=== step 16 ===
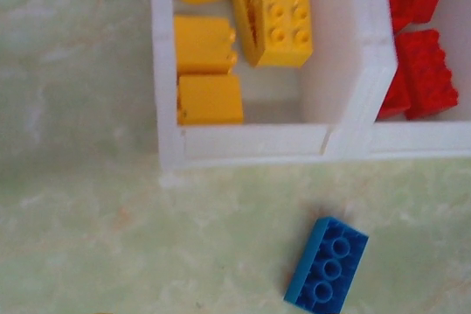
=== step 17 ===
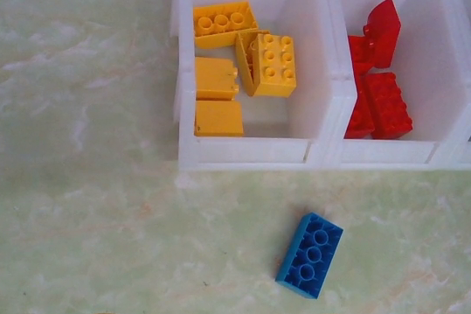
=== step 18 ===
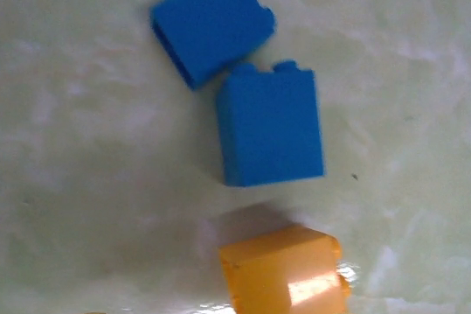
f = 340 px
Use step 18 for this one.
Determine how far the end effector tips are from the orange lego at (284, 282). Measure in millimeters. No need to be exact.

37 mm

